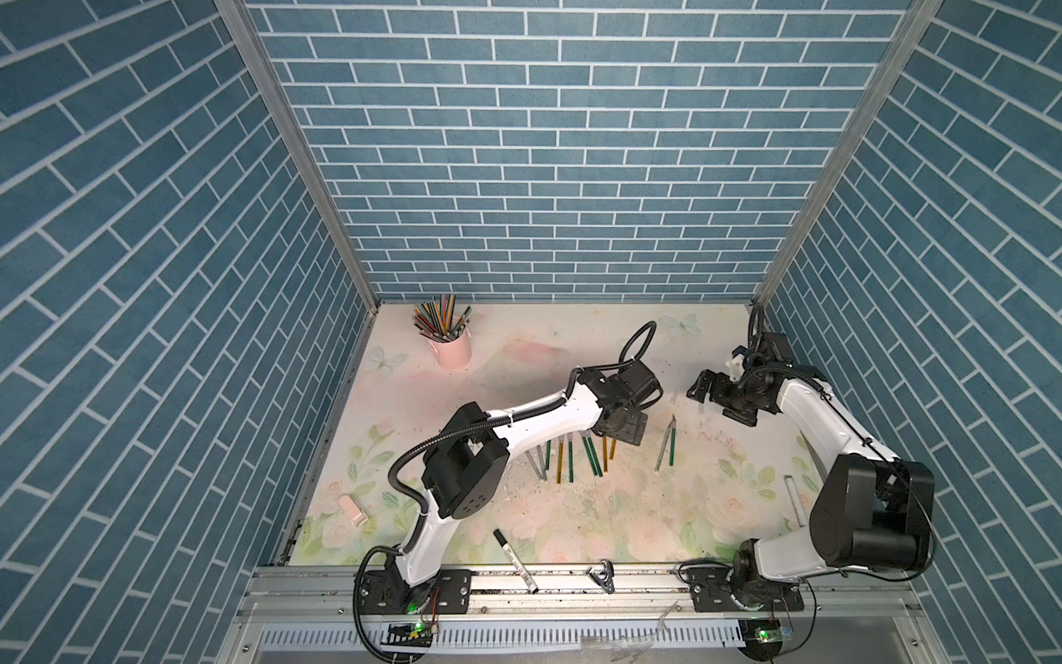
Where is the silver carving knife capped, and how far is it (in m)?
(659, 460), 0.919 m
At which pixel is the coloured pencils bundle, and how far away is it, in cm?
(435, 317), 100.0 cm
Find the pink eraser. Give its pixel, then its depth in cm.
(356, 515), 81.5 cm
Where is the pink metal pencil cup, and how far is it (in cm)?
(455, 354), 102.4 cm
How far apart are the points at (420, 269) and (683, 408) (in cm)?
81.9
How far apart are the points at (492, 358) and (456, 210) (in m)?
0.40
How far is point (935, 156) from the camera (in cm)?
70.3
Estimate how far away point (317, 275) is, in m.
1.00
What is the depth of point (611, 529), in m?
0.83
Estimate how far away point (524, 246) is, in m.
1.11
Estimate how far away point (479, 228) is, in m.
1.07
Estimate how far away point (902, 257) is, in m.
0.77
